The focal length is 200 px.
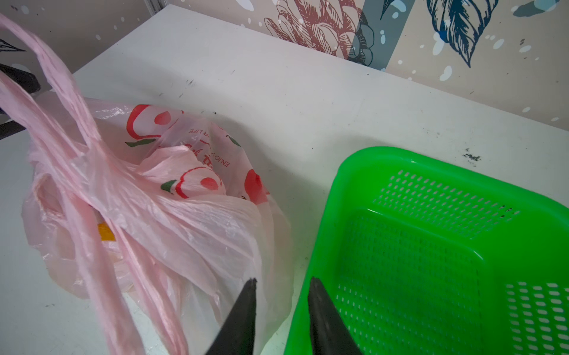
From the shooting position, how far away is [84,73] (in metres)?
0.419

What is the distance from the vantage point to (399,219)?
285mm

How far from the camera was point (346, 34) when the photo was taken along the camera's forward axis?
0.435 meters

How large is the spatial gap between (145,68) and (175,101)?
127mm

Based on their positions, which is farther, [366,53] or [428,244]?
[366,53]

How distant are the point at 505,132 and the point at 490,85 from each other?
9.2cm

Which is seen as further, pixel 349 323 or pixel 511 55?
pixel 511 55

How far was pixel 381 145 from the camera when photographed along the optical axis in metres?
0.353

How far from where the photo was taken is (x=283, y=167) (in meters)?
0.328

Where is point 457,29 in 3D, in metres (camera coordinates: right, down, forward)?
(0.310, -0.243, 0.354)

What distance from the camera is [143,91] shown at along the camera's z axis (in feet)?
1.308

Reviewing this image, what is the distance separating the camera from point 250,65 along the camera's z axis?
442mm

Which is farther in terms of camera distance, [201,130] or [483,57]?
[483,57]

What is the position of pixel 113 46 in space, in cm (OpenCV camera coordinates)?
(-39.4, -27.7, 46.0)

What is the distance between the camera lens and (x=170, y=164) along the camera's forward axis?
0.169 metres

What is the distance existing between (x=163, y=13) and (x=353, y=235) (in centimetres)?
68.3

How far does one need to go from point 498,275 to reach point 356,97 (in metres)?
0.330
